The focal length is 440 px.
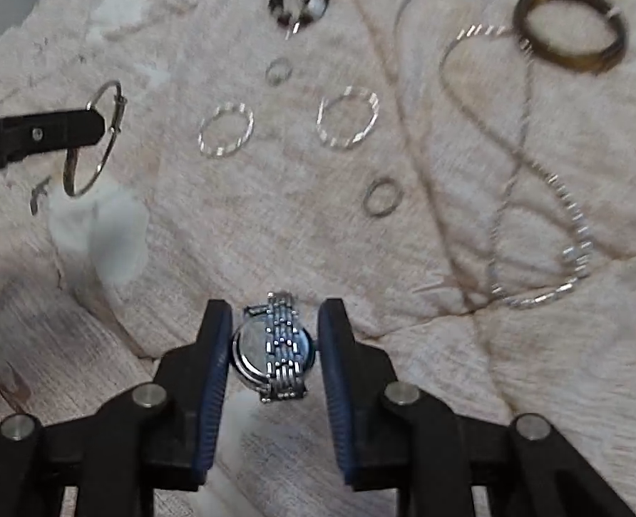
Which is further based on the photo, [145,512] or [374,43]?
[374,43]

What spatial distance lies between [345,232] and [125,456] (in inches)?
6.31

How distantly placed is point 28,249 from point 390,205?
0.236 meters

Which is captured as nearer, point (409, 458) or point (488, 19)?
point (409, 458)

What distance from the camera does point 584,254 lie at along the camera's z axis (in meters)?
0.161

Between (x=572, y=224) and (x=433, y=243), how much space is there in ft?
0.211

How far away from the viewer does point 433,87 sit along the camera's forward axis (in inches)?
8.58

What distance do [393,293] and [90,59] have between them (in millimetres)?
362

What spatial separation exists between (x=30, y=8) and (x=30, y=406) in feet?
5.281

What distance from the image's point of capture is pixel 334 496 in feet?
0.492

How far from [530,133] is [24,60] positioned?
549 millimetres

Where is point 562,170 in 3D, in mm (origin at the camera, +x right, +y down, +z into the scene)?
(114, -36, 177)

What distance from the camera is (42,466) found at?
6.1 cm

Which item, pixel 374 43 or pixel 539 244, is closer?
pixel 539 244

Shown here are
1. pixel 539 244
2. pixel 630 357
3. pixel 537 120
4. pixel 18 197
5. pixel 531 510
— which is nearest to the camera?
pixel 531 510

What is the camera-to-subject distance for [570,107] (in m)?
0.188

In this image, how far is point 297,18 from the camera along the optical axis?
10.92 inches

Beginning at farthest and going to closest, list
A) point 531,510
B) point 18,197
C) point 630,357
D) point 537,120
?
point 18,197
point 537,120
point 630,357
point 531,510

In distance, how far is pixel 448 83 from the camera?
8.49 inches

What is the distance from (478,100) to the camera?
0.206m

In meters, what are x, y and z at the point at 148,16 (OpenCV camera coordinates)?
(-0.157, -0.225, 0.343)

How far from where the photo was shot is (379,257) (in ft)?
0.651

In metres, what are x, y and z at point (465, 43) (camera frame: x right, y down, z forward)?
(0.089, -0.120, 0.222)
